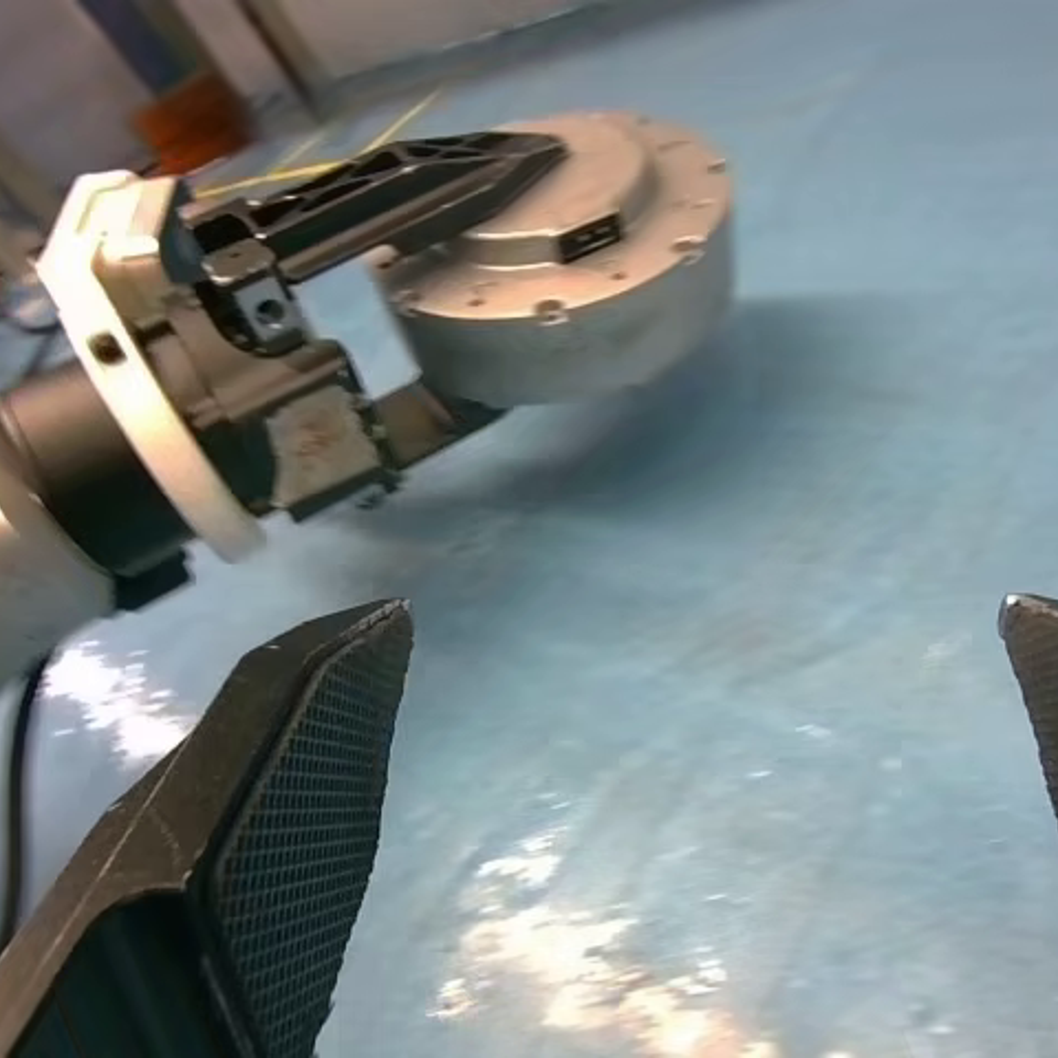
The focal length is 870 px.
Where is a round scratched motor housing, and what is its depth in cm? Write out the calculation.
Position in the image: (591, 285)
Endpoints: (382, 288), (730, 230)
Apparent size = sqrt((730 - 382)**2 + (288 - 230)**2) = 353 px
Physical size ~ 8.0 cm
Distance = focal length * physical size / apparent size = 870 * 8.0 / 353 = 19.7 cm
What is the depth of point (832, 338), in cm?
24.8
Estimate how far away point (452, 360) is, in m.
0.20
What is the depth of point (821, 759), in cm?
16.5
